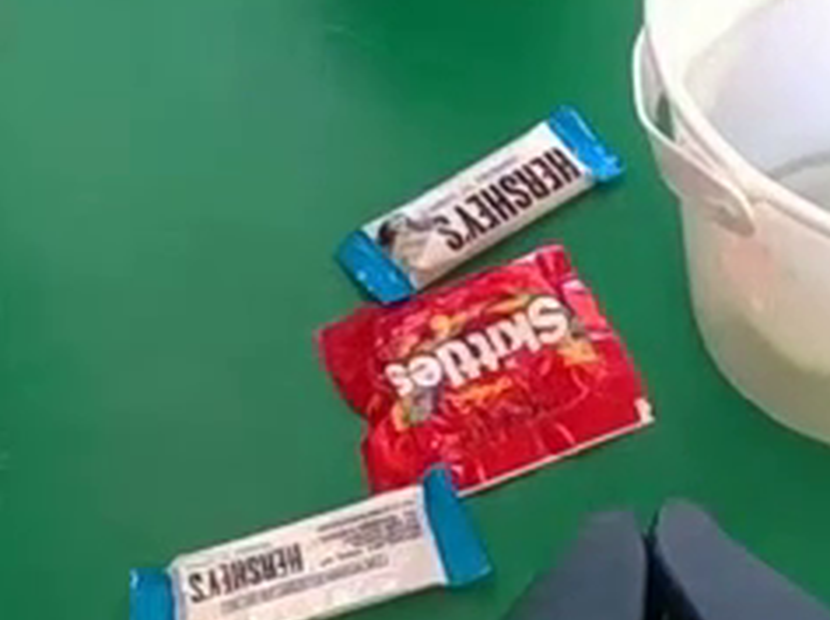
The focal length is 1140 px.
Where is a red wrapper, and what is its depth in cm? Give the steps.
Location: (488, 376)
Opposite edges: (367, 419), (610, 328)
Span in the image = √((610 - 367)² + (419 - 328)²) = 259 px
True span ≈ 7.7 cm
Depth = focal length · true span / span in the image = 1140 · 7.7 / 259 = 33.9 cm
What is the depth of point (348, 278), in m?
0.36
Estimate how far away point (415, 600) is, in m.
0.31
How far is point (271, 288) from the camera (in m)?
0.36
